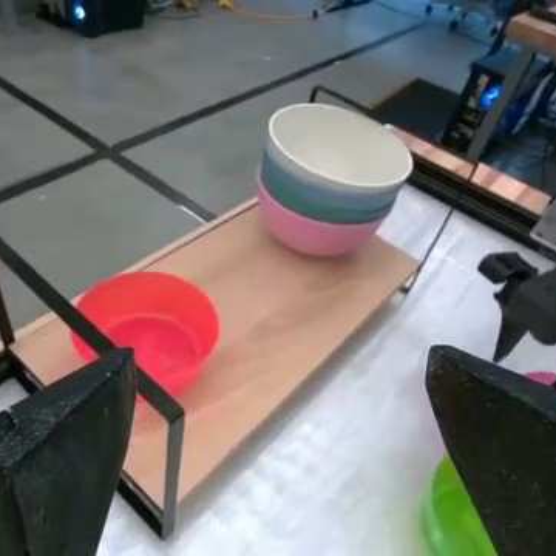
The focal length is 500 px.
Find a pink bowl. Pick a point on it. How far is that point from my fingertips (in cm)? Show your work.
Where the fingertips would meet: at (284, 370), depth ~ 11.0 cm
Pink bowl: at (317, 238), depth ~ 51.3 cm
Forward = object depth - fingertip depth = 51.3 - 11.0 = 40.3 cm
Right of the fingertips ~ 7.1 cm
Down from the fingertips ~ -6.4 cm
Distance = sqrt(forward**2 + right**2 + down**2) = sqrt(40.3**2 + 7.1**2 + (-6.4)**2) = 41.4 cm
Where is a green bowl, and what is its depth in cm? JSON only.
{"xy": [451, 516], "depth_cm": 40.9}
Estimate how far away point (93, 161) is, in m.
2.142
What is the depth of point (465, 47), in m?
4.033
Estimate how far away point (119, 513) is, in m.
0.386
